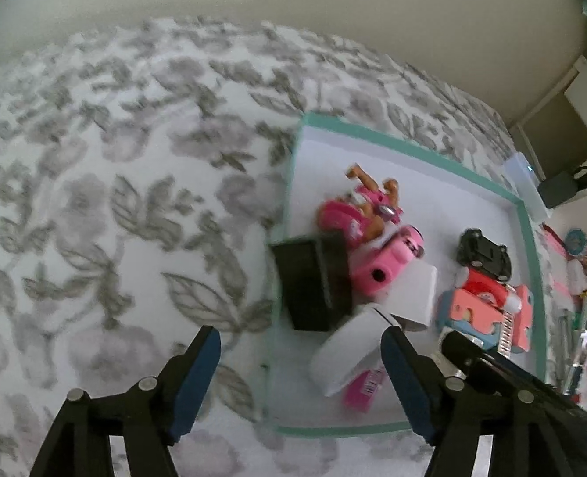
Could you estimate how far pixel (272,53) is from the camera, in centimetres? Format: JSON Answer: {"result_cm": 29.4}
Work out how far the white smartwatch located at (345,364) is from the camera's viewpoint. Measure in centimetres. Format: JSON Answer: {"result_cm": 12.1}
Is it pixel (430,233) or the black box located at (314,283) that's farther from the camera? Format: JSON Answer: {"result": "pixel (430,233)"}
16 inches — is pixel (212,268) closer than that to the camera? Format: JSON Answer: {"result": true}
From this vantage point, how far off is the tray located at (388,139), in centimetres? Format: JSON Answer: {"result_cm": 22.5}
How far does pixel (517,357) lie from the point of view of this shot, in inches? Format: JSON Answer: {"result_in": 7.7}
